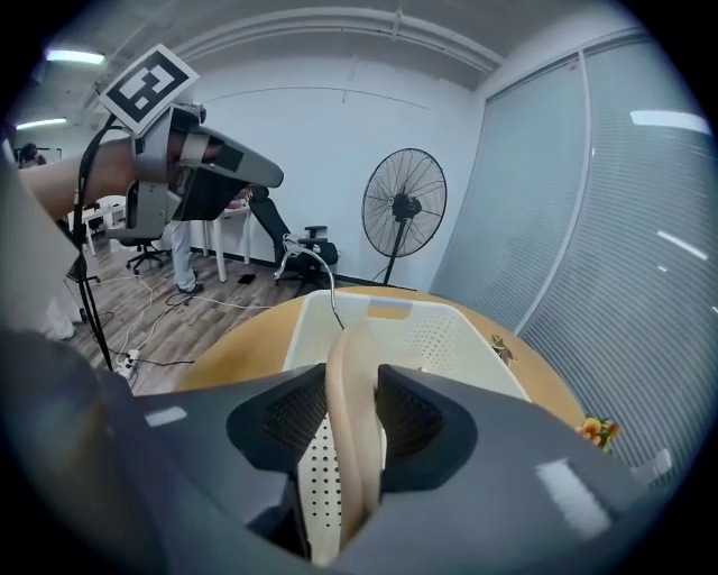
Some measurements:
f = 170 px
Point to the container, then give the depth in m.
x=443, y=334, 0.27m
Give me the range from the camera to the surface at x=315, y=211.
1.65m
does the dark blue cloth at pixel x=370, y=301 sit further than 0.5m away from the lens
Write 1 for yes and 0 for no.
dark blue cloth not found
